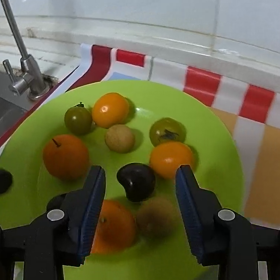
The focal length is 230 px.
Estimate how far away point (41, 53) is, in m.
0.37
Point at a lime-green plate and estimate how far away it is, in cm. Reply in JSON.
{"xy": [215, 151], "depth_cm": 18.8}
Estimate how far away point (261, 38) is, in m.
0.21
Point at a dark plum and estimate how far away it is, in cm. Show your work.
Location: (135, 182)
Edge pixels: (124, 188), (154, 172)
Size in the image = √((154 − 124)² + (188 − 172)²) = 34 px
Physical size ≈ 2.6 cm
Depth = focal length × physical size / size in the image = 230 × 2.6 / 34 = 17.6 cm
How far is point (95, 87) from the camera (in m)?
0.25
